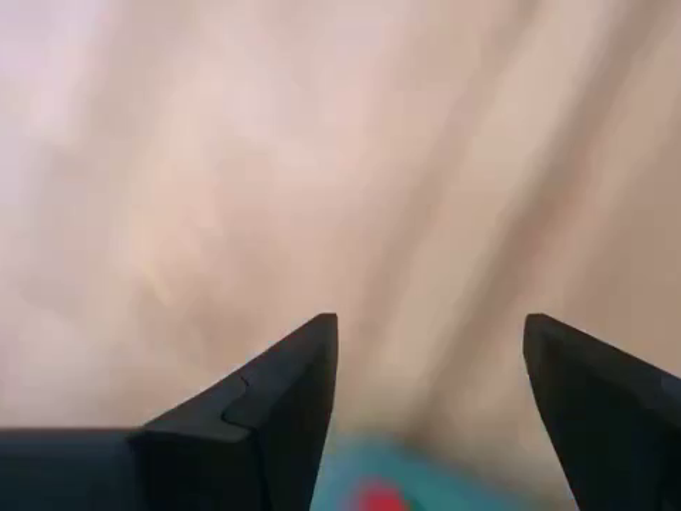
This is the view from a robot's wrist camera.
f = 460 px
Let me know the depth of pixel <639, 286>.
Approximately 0.229 meters.
Need to know if pixel <586, 57> is further from the camera than pixel <653, 413>. (Y/N)
Y.
depth check: pixel <602, 44> vs pixel <75, 345>, which is farther
Pixel <75, 345>, it's more distant.
Distance of pixel <158, 148> from the lens?
The camera is 0.252 meters from pixel <158, 148>.
pixel <234, 295> further than 0.59 meters from cam
(Y/N)
N.
